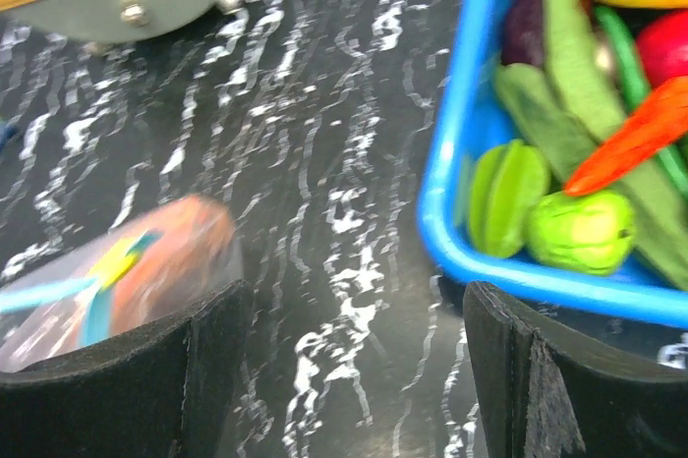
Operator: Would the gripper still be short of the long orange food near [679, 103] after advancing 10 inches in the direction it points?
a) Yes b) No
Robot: b)
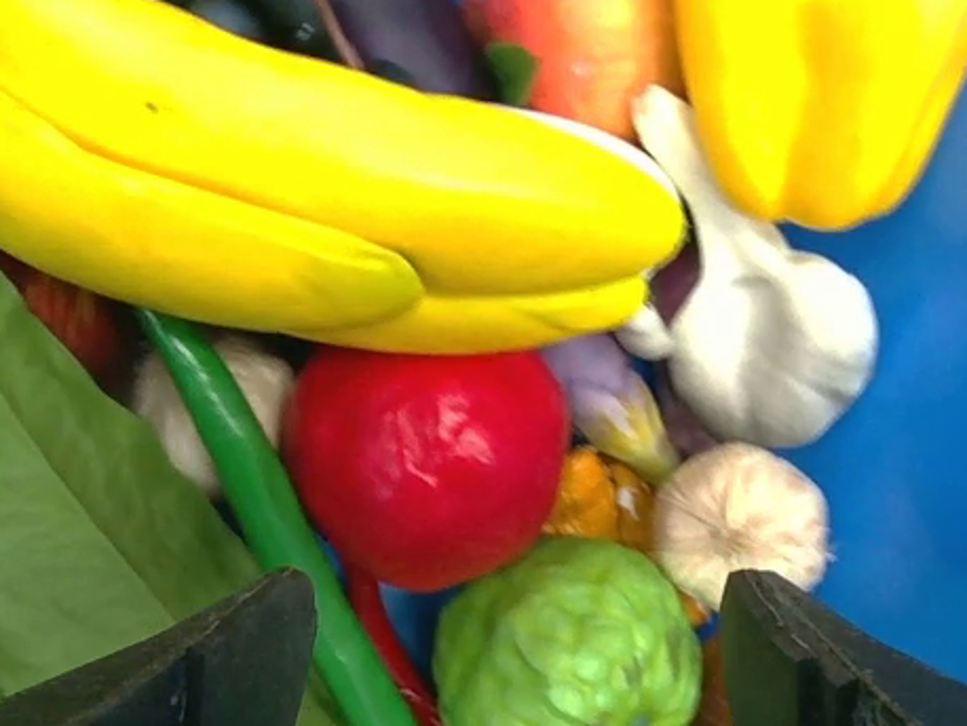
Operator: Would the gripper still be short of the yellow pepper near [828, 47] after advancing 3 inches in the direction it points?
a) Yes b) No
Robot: a)
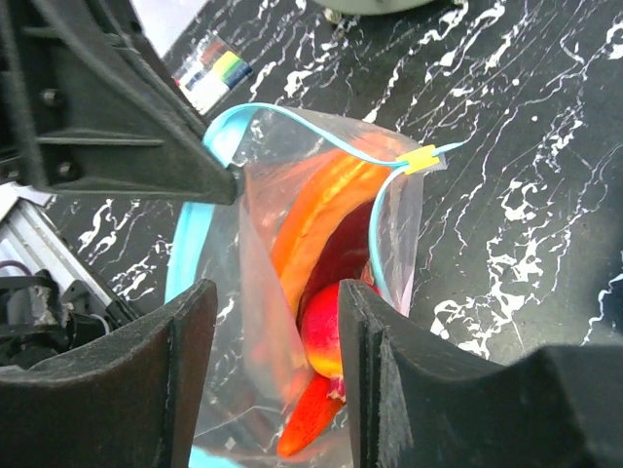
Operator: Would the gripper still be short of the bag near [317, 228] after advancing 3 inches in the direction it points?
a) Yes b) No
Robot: a)
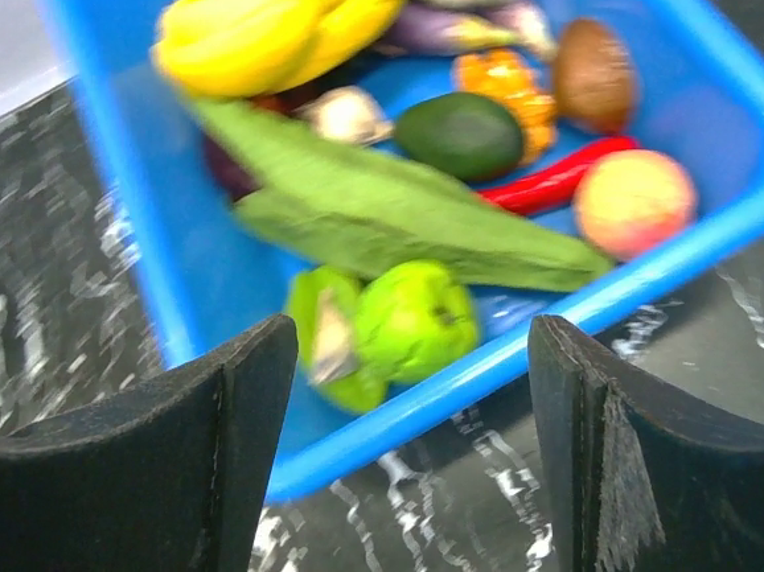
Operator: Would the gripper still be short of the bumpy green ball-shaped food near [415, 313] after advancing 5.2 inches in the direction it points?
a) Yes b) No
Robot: b)
